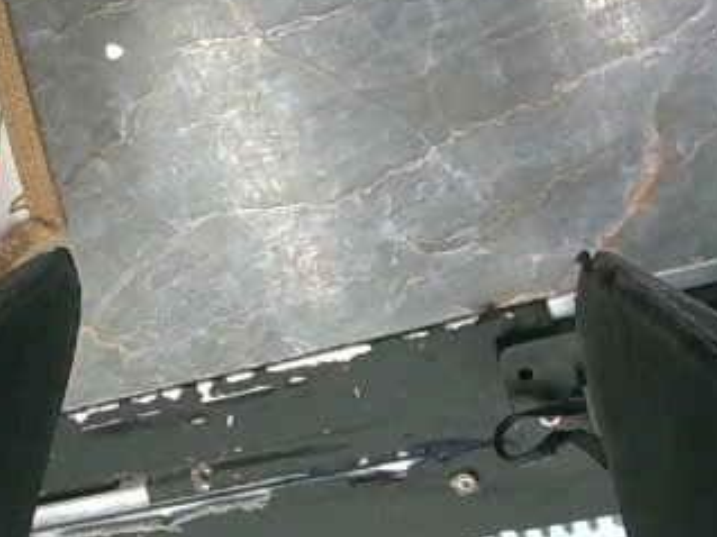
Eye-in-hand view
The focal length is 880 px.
Q1. What depth does the camera see the spot at pixel 452,176 at?
A1. 0.342 metres.

Q2. Depth reading at the spot at pixel 576,108?
A2. 0.323 metres.

Q3. I need the depth offset of the spot at pixel 48,477 relative to the spot at pixel 151,232, please.
A3. 0.072 metres.

